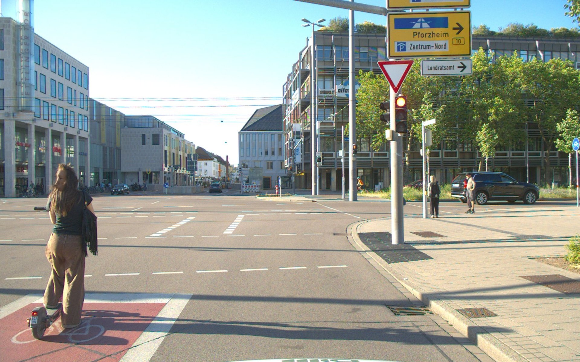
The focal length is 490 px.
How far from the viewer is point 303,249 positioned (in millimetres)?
10376

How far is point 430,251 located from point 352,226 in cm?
544

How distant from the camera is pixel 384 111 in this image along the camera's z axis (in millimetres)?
61747

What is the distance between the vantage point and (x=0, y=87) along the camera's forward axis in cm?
6007

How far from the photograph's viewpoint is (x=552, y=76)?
57.5m

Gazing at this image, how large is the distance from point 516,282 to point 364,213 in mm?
14324

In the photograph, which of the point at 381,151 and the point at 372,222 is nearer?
the point at 372,222

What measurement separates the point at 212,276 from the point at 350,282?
2.12 meters

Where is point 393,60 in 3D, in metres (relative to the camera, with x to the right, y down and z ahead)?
(2.27, -2.58, 11.25)

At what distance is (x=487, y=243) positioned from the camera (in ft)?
35.1

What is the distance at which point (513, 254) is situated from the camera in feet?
29.8

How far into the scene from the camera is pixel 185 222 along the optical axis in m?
17.1

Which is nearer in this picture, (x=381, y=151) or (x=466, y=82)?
(x=466, y=82)

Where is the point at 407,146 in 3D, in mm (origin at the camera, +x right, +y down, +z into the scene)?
(15491, -4107, 67195)

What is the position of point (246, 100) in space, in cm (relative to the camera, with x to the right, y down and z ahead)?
(-342, -520, 3424)

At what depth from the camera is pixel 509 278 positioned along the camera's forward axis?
711cm

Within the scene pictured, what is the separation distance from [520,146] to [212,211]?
61.0m

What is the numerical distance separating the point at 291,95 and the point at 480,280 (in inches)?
2809

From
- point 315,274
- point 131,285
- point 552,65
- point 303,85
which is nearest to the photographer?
point 131,285

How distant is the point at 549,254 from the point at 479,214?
11.4m

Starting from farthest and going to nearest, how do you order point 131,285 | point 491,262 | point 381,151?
point 381,151
point 491,262
point 131,285

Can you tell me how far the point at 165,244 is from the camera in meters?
11.1

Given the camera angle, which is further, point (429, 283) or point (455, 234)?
point (455, 234)
